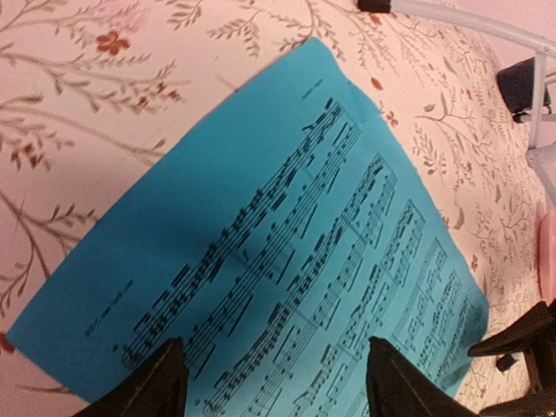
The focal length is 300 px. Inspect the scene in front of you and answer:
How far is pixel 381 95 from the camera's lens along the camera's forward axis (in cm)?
18.6

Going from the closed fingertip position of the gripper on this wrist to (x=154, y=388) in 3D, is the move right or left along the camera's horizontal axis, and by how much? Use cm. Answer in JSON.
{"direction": "left", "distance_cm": 3.3}

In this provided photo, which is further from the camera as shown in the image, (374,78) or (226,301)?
(374,78)

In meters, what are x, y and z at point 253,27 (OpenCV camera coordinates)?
(-0.012, -0.096, 0.140)

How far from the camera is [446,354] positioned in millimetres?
191

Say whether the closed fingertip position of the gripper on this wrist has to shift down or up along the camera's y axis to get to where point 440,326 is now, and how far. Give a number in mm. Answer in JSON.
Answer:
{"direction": "down", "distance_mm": 40}

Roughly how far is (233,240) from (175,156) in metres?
0.041

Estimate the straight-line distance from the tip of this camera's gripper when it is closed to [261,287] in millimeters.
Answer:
33

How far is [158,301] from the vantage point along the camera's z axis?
3.94 inches

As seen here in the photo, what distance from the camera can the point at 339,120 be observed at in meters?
0.160

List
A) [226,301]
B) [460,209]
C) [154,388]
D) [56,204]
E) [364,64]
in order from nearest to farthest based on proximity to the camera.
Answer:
[154,388] → [56,204] → [226,301] → [364,64] → [460,209]

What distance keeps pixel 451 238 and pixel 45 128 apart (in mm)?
263

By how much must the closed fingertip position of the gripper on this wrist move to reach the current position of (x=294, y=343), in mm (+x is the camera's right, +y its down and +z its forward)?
(8, 11, 31)

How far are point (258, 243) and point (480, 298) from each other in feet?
0.805

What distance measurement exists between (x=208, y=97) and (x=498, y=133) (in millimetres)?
406

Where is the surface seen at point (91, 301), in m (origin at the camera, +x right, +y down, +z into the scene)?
(-0.065, 0.034, 0.088)

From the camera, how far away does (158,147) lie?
0.356ft

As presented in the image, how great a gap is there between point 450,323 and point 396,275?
0.090 meters

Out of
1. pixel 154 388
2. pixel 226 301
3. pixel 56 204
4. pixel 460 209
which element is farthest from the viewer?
pixel 460 209

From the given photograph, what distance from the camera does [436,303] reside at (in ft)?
0.618

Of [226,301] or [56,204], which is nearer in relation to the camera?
[56,204]

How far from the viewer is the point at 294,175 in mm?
138

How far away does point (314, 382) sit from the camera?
0.127 metres

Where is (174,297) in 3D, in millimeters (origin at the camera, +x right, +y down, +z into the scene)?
(-38, 35, 103)

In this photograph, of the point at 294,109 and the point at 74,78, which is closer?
the point at 74,78

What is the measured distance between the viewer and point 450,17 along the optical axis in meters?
0.167

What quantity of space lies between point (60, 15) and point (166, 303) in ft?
0.442
